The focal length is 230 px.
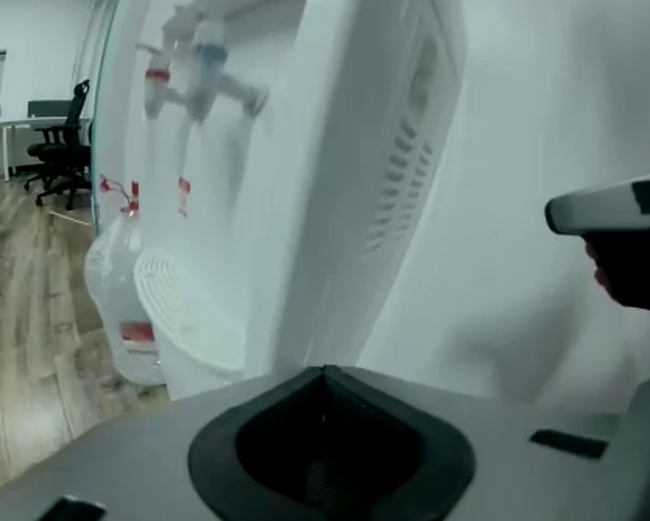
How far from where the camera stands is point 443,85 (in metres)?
0.193

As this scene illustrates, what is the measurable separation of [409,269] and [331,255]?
9.41 inches

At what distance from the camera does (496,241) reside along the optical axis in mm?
280

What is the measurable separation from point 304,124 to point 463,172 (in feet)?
0.917

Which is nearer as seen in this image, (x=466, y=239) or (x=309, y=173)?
(x=309, y=173)

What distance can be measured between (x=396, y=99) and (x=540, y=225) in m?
0.263

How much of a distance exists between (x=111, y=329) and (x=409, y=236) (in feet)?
2.085

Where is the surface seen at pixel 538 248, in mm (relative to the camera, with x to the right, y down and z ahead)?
(282, -15, 247)

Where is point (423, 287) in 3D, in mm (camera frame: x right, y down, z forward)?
(156, 44, 356)

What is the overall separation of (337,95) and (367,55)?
3.0 centimetres

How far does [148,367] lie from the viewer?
0.470 m

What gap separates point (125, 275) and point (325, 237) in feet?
1.376

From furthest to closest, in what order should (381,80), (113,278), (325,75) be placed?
(113,278)
(381,80)
(325,75)

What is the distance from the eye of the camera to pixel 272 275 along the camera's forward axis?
13.0 cm

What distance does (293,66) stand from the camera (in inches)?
3.56

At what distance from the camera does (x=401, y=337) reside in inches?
15.59

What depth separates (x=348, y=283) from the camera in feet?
0.707

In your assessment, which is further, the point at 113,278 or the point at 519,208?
the point at 113,278

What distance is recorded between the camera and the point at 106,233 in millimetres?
356

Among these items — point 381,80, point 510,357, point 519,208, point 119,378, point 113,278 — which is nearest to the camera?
point 381,80

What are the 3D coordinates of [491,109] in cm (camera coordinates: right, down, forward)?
(22.1, -20.0, 24.1)

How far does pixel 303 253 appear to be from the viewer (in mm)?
134

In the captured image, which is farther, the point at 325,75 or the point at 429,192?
the point at 429,192
